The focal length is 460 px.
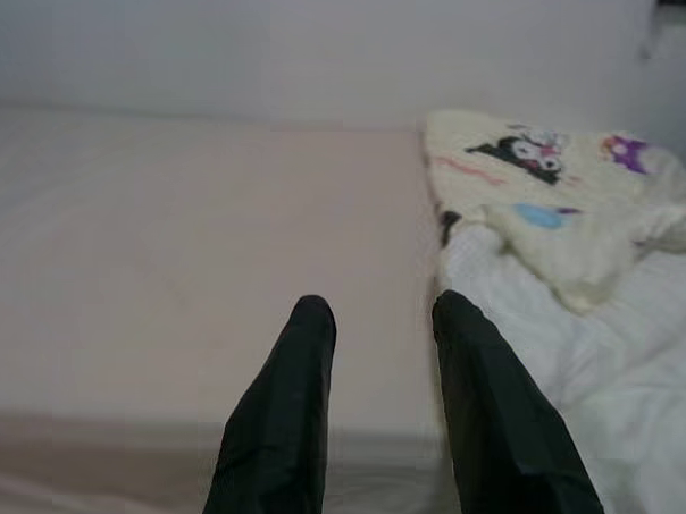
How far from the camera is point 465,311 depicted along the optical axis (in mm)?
92

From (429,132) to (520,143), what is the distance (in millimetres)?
201

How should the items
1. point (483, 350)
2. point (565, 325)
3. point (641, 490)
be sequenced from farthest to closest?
point (565, 325), point (641, 490), point (483, 350)

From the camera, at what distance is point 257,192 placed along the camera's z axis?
2.942 ft

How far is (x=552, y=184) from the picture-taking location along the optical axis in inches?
36.24

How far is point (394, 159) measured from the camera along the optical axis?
1019 millimetres

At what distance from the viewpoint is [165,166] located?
3.156 feet

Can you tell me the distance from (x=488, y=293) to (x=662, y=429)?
0.237 meters

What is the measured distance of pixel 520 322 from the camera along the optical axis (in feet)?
1.855

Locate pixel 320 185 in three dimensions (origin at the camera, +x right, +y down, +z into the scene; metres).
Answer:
(-0.044, -0.142, 0.923)

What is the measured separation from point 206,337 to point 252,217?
27.8 cm

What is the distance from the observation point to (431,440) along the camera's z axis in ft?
1.745

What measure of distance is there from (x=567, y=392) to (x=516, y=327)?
3.52 inches

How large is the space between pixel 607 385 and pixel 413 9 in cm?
84.6

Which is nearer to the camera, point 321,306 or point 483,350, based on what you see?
point 483,350

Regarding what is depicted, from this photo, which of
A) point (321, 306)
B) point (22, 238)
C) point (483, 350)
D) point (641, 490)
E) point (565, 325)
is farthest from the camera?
point (22, 238)

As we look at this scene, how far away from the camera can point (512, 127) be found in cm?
105.9

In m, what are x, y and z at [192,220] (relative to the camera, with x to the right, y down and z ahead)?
(-0.267, -0.065, 0.828)

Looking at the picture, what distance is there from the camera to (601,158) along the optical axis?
0.993 meters

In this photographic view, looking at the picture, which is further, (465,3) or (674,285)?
(465,3)

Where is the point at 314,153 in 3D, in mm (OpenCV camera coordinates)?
(-63, -227, 1022)

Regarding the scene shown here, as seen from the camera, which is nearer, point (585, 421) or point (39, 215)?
point (585, 421)

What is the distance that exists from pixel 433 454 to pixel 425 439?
0.020 metres
